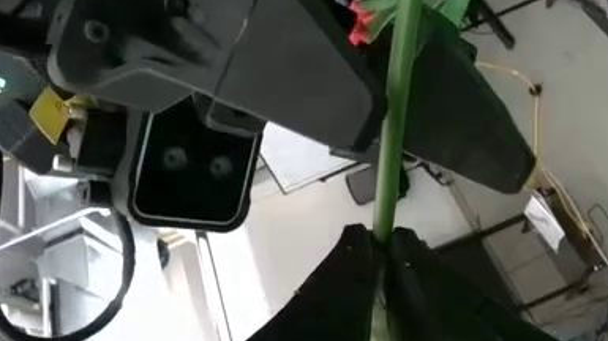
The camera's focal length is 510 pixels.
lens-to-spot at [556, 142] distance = 2.70 m
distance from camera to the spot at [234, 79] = 0.11 m
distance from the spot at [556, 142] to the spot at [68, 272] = 2.91 m
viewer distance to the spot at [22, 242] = 3.11 m
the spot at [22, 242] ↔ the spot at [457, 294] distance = 3.49 m
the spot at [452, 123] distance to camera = 0.14 m
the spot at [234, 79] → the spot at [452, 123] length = 0.06 m
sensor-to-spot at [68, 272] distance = 3.13 m
